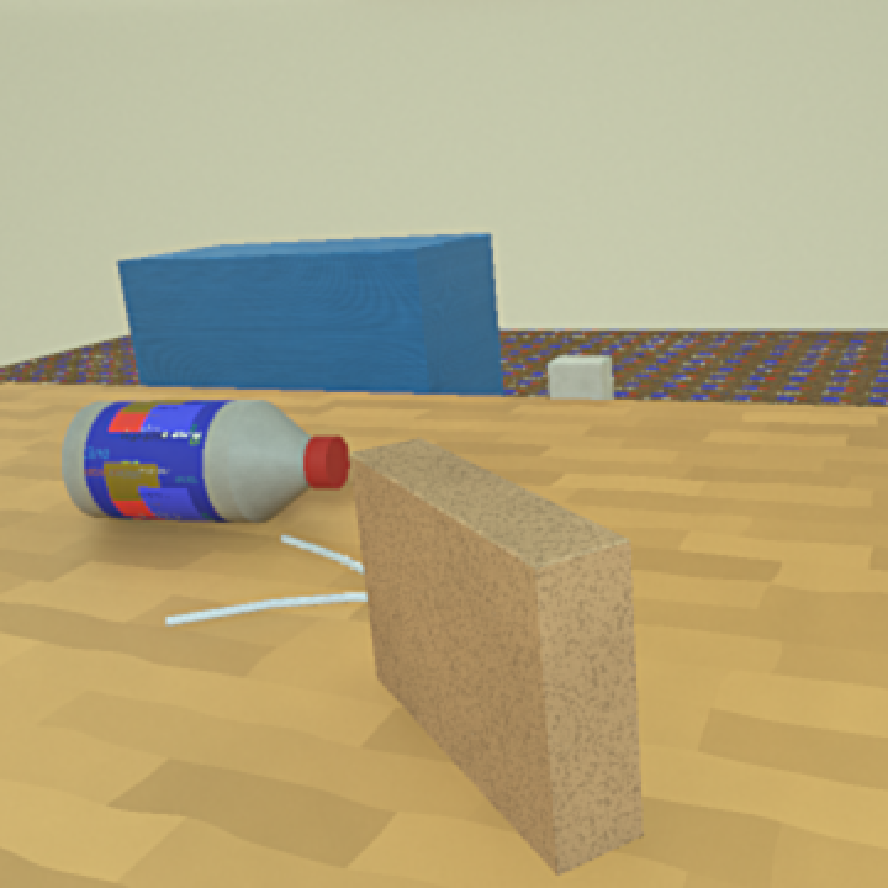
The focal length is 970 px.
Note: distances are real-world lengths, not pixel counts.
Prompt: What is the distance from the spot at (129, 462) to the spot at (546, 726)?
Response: about 0.36 m

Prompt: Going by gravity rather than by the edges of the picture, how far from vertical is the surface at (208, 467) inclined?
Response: about 12 deg

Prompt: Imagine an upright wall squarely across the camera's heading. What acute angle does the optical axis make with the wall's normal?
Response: about 16 deg

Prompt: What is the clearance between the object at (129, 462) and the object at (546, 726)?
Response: about 0.17 m

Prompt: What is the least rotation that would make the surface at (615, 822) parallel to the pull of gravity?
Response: about 0 deg

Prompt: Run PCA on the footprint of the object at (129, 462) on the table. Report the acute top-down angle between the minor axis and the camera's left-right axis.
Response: about 69 deg

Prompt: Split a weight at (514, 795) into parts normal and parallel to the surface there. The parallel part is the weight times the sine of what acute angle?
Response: about 90 deg

